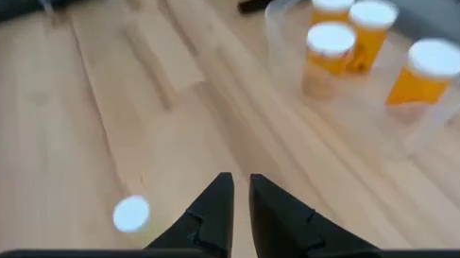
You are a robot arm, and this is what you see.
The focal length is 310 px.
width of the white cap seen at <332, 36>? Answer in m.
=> 0.046 m
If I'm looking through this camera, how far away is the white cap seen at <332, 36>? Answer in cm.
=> 30.5 cm
